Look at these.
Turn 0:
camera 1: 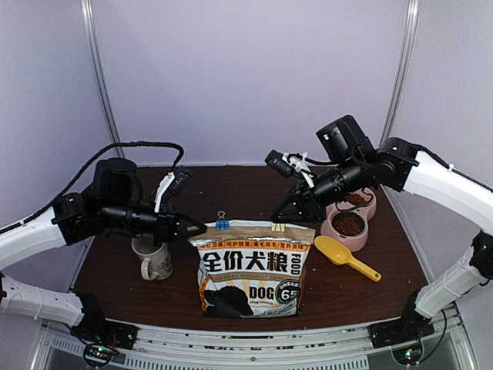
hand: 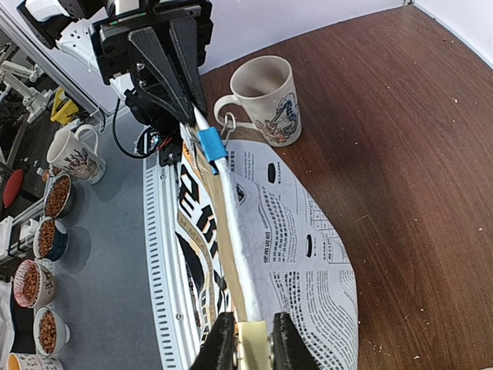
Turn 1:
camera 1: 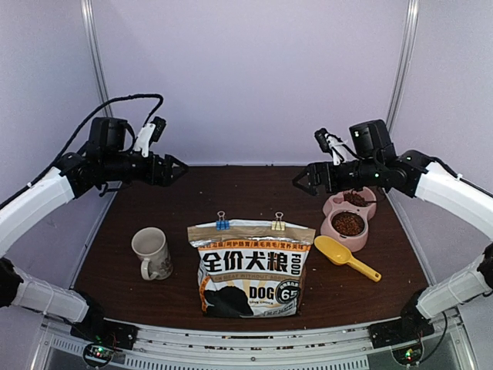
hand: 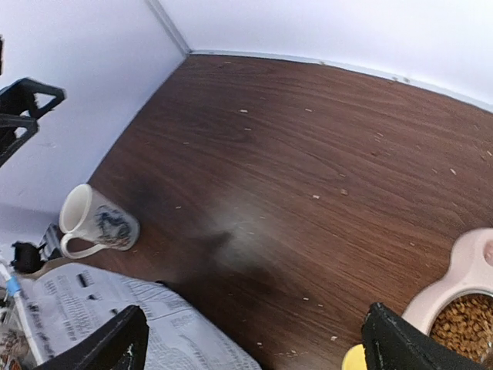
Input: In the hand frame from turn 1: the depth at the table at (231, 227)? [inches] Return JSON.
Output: {"estimate_in": 16.4}
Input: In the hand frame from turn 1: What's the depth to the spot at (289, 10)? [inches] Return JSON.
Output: {"estimate_in": 18.5}
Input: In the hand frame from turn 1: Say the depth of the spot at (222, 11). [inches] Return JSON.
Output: {"estimate_in": 22.5}
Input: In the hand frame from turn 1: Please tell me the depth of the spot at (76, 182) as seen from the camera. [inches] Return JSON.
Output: {"estimate_in": 26.3}
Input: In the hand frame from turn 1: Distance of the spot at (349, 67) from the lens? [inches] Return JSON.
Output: {"estimate_in": 19.3}
